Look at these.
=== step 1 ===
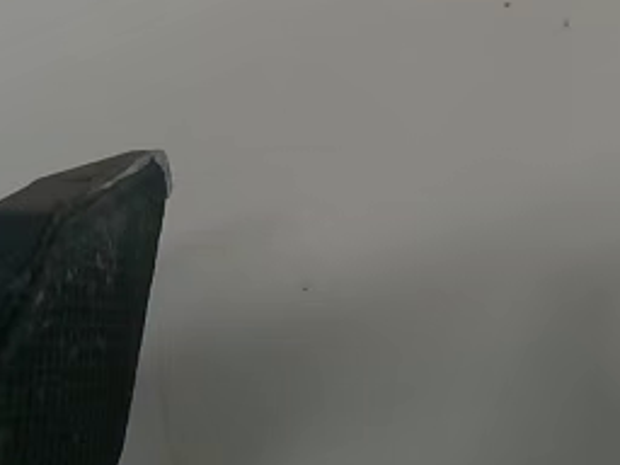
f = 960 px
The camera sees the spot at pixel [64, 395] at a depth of 7.8 cm.
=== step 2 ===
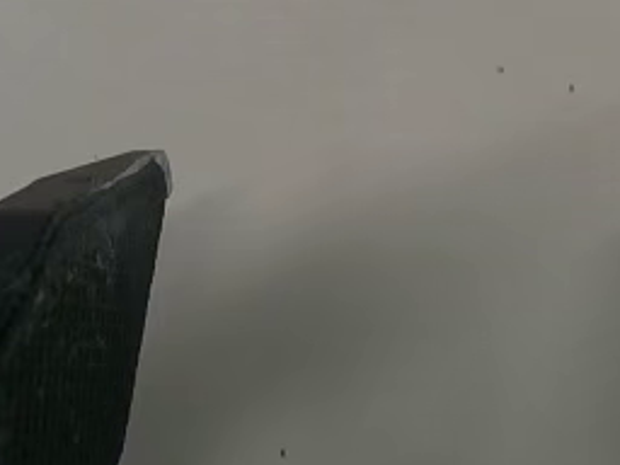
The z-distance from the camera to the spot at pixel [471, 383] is 12.0 cm.
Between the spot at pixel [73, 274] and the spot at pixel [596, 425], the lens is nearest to the spot at pixel [73, 274].
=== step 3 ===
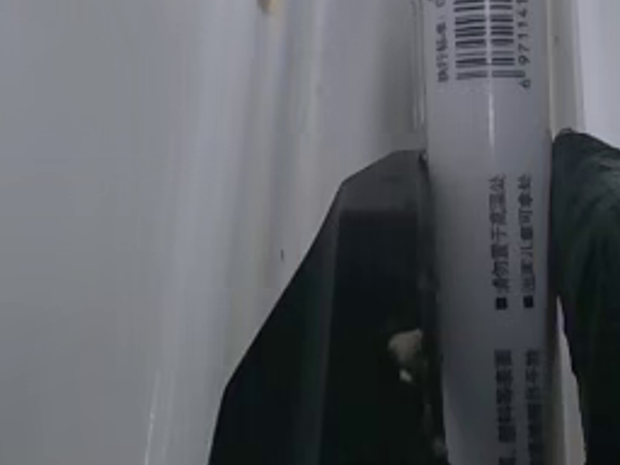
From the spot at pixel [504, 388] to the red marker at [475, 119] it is 2.5 cm.
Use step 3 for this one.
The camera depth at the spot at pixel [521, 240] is 9.0 cm.
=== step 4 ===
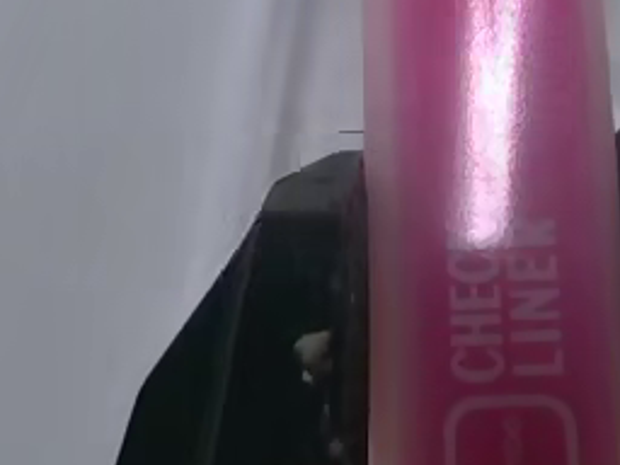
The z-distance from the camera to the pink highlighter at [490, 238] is 8.9 cm.
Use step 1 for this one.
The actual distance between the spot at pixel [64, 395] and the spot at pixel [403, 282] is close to 7.0 cm.
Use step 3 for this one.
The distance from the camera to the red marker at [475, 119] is 9.1 cm.
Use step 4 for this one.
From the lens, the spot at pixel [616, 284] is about 8.7 cm away.
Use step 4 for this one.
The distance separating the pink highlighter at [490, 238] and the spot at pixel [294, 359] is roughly 2.9 cm.
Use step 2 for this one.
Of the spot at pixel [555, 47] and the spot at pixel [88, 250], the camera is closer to the spot at pixel [88, 250].
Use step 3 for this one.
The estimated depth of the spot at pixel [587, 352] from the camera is 8.0 cm.
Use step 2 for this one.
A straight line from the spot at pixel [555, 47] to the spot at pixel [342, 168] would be 3.8 cm long.
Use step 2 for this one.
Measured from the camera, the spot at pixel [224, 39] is 13.9 cm away.
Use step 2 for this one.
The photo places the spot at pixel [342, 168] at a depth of 13.1 cm.
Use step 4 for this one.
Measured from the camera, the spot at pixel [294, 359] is 6.8 cm away.
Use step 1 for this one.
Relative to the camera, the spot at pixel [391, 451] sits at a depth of 13.1 cm.
